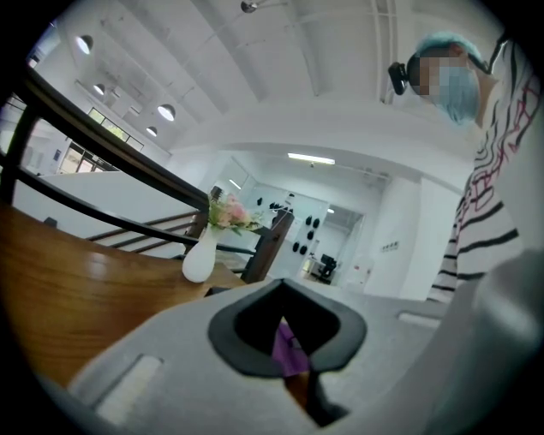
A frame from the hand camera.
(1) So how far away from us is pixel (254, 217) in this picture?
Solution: The camera is 43.7 cm from pixel (254, 217).
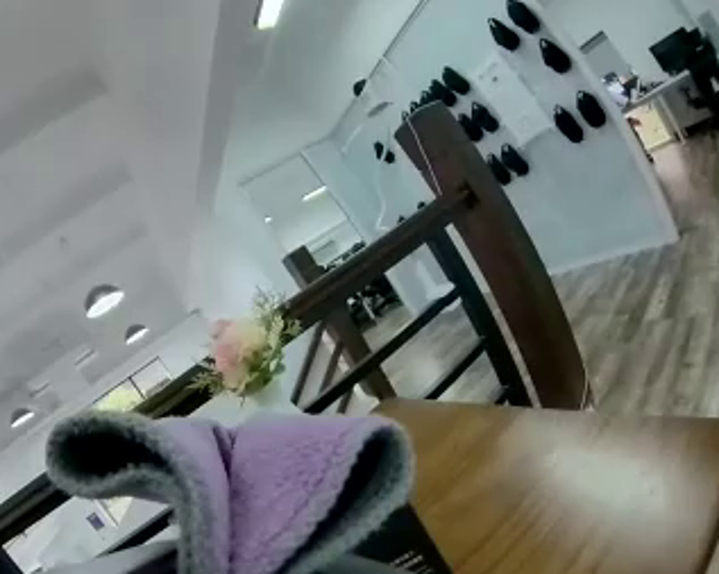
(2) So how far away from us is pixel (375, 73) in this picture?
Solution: The camera is 367.2 cm from pixel (375, 73).
